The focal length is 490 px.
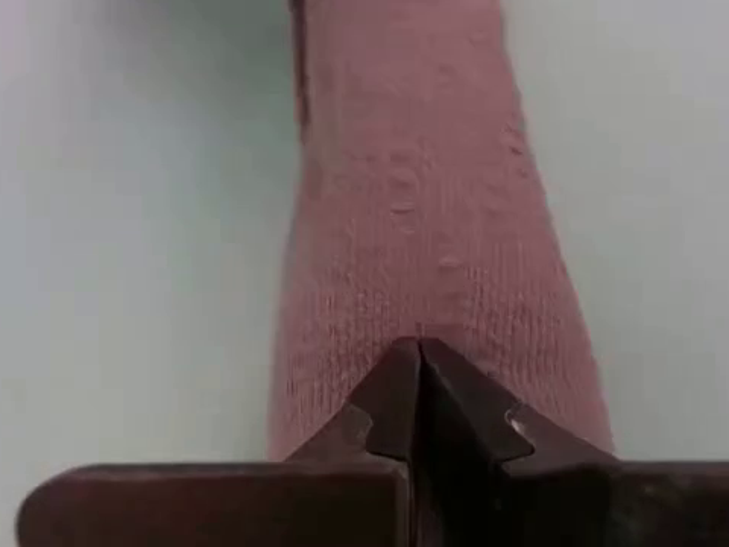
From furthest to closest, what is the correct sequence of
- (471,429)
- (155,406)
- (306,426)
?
1. (155,406)
2. (306,426)
3. (471,429)

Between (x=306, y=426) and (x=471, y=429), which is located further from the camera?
(x=306, y=426)

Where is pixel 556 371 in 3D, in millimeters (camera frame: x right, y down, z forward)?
(43, 22, 110)

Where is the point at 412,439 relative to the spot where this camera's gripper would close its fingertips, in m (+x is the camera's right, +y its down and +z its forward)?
(-0.005, 0.002, -0.044)

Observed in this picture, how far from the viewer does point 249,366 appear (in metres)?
0.148

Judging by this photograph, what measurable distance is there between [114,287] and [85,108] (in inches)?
2.63

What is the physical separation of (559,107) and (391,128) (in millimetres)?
60

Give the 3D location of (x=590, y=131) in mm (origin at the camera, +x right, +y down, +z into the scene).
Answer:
(71, -45, 153)

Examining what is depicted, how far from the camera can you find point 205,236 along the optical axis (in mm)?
159

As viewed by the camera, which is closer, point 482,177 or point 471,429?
point 471,429

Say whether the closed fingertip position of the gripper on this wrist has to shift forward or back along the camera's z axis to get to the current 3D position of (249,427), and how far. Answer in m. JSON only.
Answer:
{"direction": "forward", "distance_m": 0.035}

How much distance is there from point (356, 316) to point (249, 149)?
7.8cm

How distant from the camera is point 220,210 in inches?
6.30

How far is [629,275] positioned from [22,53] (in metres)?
0.221

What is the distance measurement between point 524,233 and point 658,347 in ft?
0.177

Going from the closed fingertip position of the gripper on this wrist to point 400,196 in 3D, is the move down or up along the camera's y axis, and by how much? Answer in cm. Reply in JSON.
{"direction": "up", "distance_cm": 4.0}

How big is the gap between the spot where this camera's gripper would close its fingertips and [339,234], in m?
0.040

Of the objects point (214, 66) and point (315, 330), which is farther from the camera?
point (214, 66)

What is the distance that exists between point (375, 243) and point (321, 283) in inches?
0.69

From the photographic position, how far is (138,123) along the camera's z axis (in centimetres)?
17.0

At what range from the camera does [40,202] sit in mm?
166

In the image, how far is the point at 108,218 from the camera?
163mm

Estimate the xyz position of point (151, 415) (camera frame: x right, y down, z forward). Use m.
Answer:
(-0.064, 0.043, 0.147)

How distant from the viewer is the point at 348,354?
112 millimetres

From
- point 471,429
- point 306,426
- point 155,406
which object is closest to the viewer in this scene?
point 471,429

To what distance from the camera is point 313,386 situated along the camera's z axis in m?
0.110

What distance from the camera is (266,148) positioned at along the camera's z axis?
163mm
